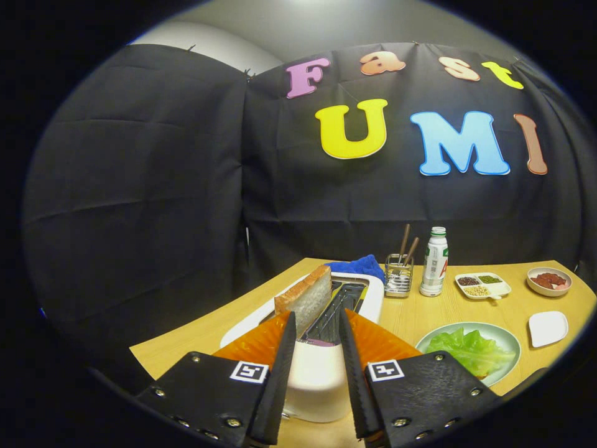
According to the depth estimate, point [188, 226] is 0.809 metres from the camera.
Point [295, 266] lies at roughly 0.789 metres from the camera.
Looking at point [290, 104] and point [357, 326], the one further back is point [290, 104].
